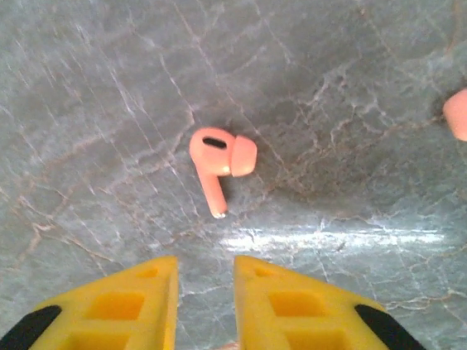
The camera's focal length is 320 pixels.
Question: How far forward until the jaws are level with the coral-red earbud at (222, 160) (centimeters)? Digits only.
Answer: 2.3

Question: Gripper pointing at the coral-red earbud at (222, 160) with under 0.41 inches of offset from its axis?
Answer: no

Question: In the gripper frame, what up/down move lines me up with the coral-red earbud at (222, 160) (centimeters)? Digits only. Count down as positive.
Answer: -2.4

